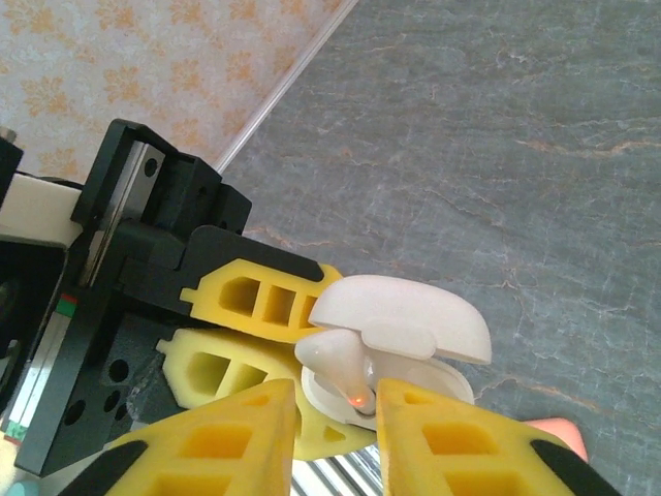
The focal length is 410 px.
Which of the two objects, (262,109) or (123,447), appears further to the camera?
(262,109)

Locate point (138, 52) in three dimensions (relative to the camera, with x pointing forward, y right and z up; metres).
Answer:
(0.554, -0.271, 0.266)

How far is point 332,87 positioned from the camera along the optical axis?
610 millimetres

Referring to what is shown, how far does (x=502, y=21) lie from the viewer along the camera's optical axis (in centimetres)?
52.3

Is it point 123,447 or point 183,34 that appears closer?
point 123,447

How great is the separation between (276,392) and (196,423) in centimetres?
1.7

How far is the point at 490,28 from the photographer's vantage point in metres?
0.526

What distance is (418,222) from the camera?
48.1 centimetres

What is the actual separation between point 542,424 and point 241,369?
347 mm

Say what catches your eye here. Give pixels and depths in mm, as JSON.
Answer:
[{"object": "white earbud", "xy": [339, 363], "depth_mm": 92}]

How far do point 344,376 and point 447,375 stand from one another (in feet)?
0.098

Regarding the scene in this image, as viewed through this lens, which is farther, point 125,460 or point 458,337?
point 458,337

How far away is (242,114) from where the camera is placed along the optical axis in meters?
0.722

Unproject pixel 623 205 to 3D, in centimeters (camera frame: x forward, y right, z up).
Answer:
(39.6, 28.6, 3.9)

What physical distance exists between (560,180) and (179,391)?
441mm

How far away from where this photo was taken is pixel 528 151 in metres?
0.453

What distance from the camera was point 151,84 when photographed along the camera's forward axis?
23.12 inches

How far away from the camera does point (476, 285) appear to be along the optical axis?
430 millimetres
